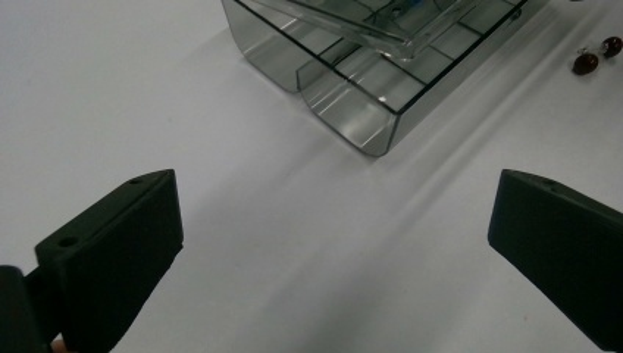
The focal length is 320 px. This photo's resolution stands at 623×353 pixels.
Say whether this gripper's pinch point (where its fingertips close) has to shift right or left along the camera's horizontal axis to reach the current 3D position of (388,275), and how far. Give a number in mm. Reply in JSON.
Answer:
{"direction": "right", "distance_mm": 24}

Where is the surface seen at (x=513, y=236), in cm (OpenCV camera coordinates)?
(4.9, 1.4, 7.7)

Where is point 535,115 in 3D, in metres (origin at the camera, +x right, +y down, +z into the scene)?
(0.124, -0.034, 0.176)

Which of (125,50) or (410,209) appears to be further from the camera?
(125,50)

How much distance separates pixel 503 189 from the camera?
0.076 metres

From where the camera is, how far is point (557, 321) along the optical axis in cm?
13.0

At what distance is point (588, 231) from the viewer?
60 mm

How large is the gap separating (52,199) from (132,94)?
0.241ft

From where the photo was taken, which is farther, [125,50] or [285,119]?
[125,50]

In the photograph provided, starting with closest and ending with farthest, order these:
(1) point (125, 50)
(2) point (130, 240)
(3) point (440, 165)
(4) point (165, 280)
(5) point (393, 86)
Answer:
(2) point (130, 240) → (4) point (165, 280) → (3) point (440, 165) → (5) point (393, 86) → (1) point (125, 50)

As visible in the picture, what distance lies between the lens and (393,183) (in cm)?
16.1

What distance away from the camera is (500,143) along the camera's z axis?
0.554ft

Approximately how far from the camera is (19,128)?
187mm

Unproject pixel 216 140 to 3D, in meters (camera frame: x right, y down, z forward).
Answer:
(-0.053, -0.020, 0.177)

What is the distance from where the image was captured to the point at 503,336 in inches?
5.05

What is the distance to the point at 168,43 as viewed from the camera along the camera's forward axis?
214 mm

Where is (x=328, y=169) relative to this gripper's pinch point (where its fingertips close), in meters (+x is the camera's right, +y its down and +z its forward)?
(-0.001, -0.011, 0.053)

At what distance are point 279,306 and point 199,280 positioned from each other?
1.53 inches

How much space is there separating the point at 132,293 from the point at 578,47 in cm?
26.4

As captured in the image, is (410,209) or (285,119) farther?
(285,119)

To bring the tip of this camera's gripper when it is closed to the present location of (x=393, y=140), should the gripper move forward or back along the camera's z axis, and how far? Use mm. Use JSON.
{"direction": "forward", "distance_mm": 32}

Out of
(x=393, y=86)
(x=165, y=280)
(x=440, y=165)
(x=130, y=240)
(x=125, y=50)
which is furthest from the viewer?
(x=125, y=50)

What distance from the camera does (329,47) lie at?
204 mm

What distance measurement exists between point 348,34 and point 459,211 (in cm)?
12.7

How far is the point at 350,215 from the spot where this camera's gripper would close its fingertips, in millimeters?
44

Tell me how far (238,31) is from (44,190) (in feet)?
0.445

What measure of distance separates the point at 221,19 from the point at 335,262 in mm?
185
